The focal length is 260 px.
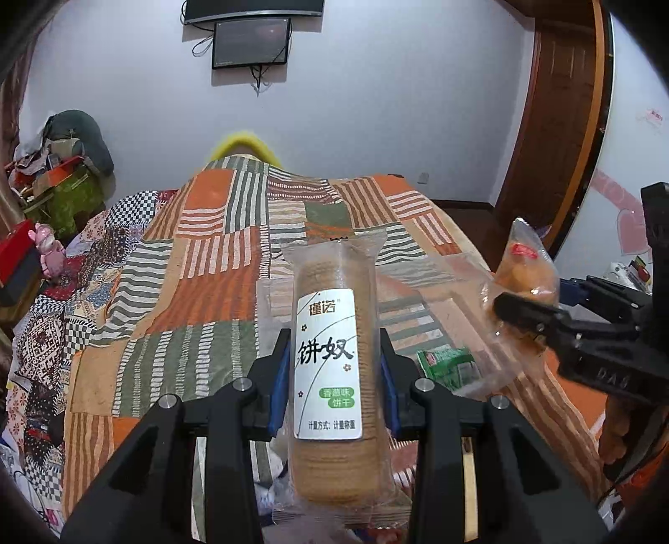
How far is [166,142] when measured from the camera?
111.0 centimetres

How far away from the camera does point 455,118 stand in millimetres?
1470

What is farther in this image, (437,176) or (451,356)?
(437,176)

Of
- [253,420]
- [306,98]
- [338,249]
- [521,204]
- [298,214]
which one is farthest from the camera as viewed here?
[521,204]

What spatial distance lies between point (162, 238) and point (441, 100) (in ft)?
5.86

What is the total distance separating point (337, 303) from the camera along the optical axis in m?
0.10

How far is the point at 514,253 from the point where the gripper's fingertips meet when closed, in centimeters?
13.9

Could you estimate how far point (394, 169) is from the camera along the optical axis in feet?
5.49

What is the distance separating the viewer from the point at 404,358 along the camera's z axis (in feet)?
0.30

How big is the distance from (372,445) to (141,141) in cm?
169.9

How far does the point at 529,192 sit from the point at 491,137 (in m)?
0.55

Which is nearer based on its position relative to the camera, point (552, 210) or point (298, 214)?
point (298, 214)

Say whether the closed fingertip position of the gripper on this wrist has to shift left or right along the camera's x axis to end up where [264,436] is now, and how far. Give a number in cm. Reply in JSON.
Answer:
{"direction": "left", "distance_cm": 2.1}

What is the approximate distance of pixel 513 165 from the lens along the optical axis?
5.499 ft

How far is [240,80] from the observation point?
40.57 inches

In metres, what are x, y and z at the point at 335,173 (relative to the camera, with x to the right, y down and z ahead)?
(-0.002, -0.625, 1.587)

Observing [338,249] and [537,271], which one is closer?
[338,249]

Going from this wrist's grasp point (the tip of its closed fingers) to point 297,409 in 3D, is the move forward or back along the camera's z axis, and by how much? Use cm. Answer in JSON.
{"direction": "back", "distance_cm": 4.8}

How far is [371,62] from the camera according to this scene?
1127 millimetres

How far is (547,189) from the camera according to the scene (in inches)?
54.47

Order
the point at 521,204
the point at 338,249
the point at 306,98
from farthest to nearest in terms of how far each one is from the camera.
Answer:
the point at 521,204, the point at 306,98, the point at 338,249

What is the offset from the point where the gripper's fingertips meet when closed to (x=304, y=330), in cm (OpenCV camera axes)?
(-1.2, -1.1, -3.2)

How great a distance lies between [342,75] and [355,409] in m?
1.58

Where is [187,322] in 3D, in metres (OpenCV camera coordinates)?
(-0.194, 0.067, 0.292)

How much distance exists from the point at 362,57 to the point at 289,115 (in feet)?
1.83

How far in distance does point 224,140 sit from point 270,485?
60.42 inches

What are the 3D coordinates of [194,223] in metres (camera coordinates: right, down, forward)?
(-0.328, -0.109, 0.526)
